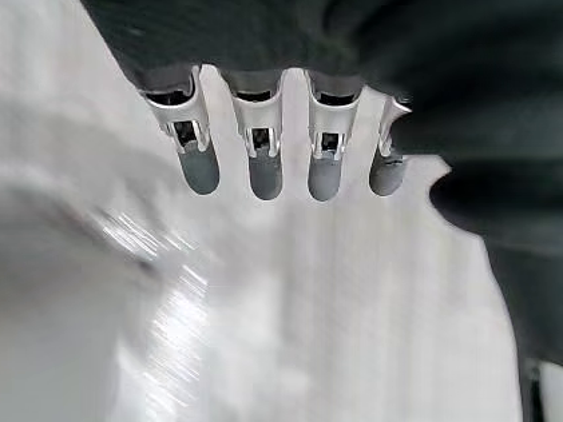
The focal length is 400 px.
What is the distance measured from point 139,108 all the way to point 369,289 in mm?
380

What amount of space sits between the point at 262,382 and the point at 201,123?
0.46 metres

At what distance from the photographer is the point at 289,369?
530 mm

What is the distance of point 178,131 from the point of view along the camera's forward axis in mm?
147

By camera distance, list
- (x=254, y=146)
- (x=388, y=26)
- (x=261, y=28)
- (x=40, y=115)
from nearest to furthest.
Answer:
(x=388, y=26), (x=261, y=28), (x=254, y=146), (x=40, y=115)

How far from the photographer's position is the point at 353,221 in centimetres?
55.5

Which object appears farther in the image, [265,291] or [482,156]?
[265,291]

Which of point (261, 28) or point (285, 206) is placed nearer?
point (261, 28)

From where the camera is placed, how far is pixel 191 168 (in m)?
0.16

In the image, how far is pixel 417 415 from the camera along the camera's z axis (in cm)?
54.7

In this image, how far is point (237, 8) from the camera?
0.250 feet

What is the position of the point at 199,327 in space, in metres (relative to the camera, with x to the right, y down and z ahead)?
(-0.105, 0.152, 0.519)

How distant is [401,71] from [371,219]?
19.96 inches

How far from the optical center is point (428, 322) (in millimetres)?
559

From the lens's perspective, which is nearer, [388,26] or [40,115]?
[388,26]

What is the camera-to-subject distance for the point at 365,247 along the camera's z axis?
554 mm

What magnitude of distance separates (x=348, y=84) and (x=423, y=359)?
53.3cm

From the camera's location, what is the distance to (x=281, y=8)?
74 mm

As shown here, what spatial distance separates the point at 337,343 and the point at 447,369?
173 millimetres

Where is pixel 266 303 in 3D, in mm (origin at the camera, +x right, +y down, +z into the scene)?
(-19, 124, 533)

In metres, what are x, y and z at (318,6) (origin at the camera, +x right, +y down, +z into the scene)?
(0.006, -0.031, 0.066)

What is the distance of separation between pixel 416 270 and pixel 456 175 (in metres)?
0.53

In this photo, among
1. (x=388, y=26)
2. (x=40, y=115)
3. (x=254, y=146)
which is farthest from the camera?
(x=40, y=115)
